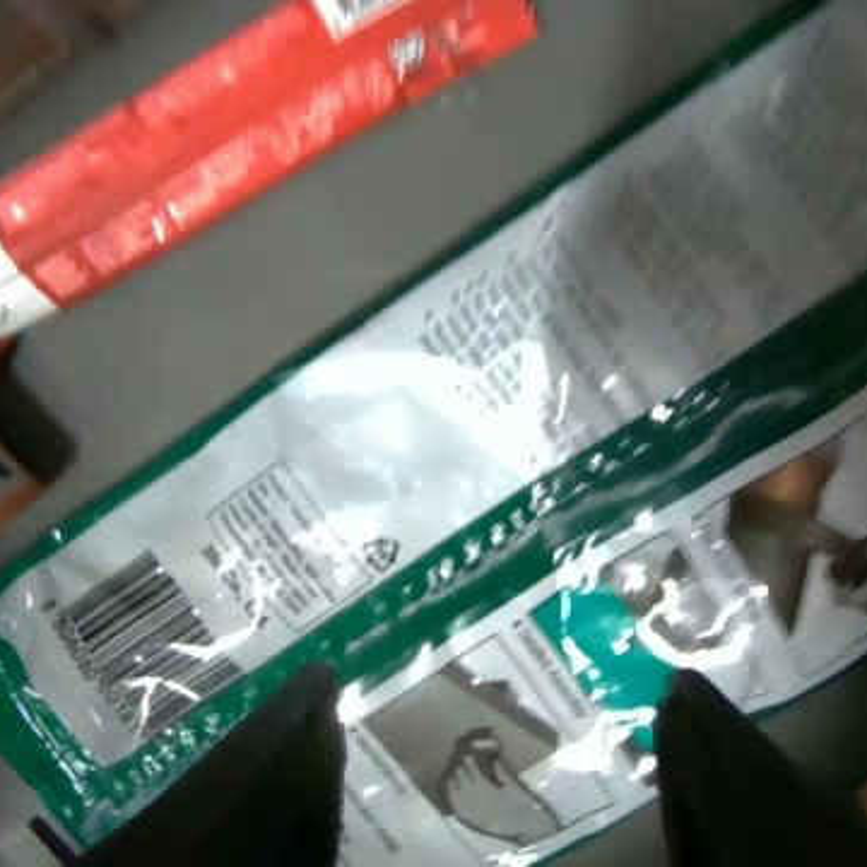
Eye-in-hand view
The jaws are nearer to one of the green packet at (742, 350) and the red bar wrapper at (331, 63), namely the green packet.
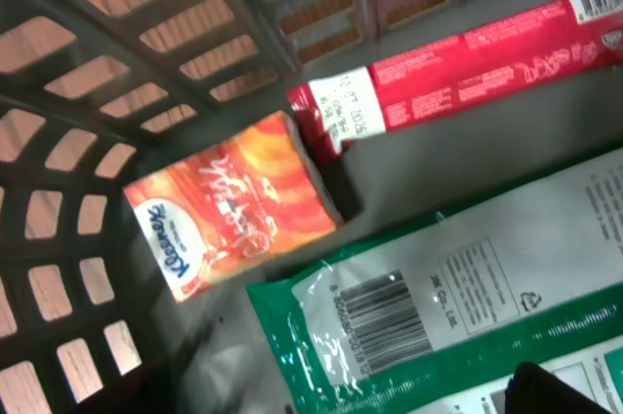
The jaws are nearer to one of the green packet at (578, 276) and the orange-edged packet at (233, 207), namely the orange-edged packet.
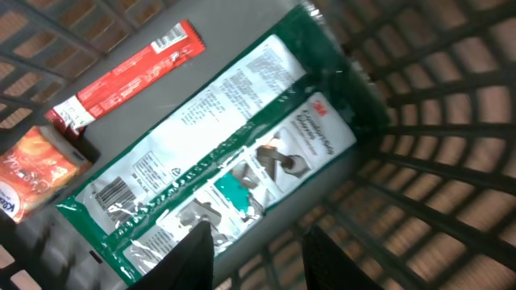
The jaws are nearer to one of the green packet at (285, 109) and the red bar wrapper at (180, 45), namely the green packet.
